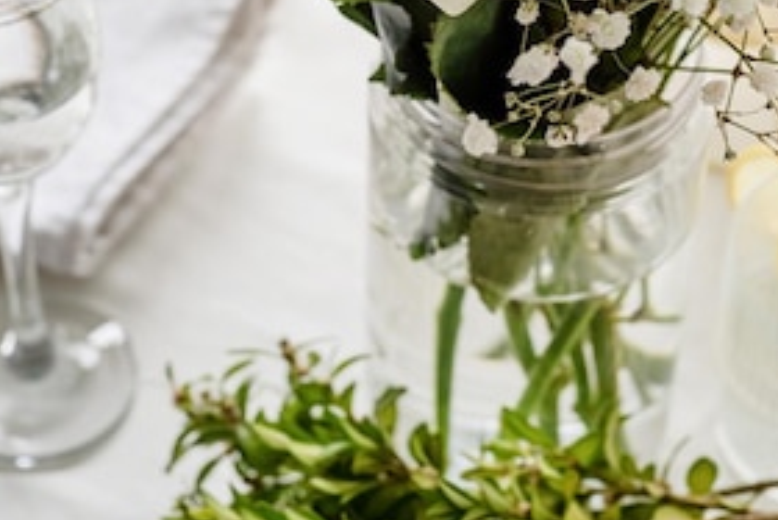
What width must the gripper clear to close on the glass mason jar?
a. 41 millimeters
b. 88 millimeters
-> b
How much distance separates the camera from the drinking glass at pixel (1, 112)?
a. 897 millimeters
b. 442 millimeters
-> a
